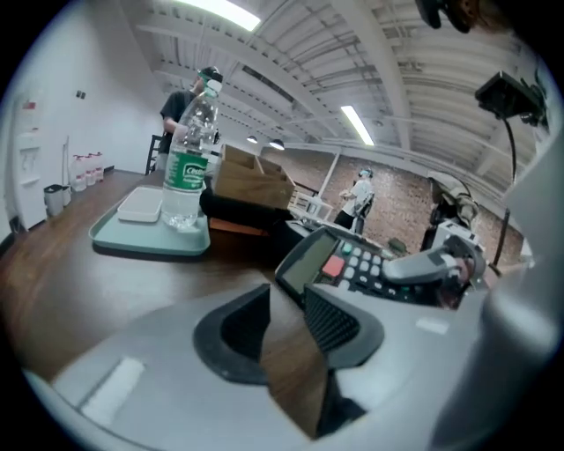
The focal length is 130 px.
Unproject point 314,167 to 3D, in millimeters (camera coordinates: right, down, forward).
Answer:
(1116, -1843, 4302)

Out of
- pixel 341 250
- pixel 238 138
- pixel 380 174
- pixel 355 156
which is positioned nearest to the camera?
pixel 341 250

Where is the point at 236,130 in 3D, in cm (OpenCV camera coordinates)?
(-195.8, -394.4, 494.7)

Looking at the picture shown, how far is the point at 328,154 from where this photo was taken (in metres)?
3.934

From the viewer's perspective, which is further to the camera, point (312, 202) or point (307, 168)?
point (307, 168)

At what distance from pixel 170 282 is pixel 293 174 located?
520.7 cm

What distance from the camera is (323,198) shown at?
4.005 m

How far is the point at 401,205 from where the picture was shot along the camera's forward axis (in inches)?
94.46

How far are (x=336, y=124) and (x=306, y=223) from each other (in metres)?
3.784

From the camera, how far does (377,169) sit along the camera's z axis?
285.7 cm

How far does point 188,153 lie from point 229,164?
0.087 metres

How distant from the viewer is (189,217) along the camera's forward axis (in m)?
0.282

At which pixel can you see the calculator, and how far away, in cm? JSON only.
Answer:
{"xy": [350, 262], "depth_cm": 13.8}

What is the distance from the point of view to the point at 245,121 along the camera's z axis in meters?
4.517

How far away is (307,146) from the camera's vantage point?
4.470 meters

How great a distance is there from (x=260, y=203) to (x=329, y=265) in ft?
0.777

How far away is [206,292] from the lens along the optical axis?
17.3 cm

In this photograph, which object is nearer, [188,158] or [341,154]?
[188,158]
